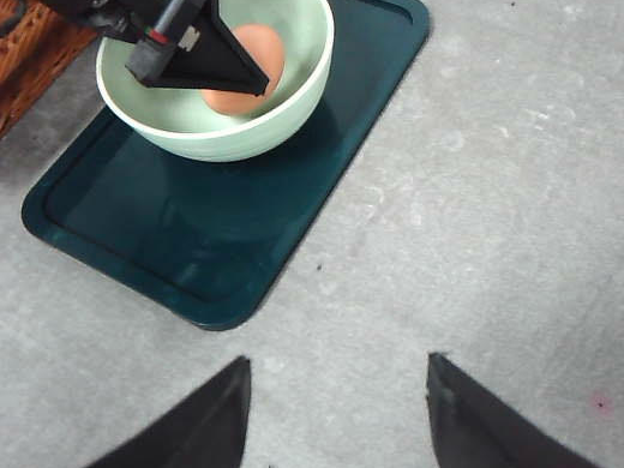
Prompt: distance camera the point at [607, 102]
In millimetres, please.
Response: 335 mm

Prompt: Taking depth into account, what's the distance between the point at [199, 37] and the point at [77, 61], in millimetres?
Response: 173 mm

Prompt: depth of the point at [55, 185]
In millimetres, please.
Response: 344 mm

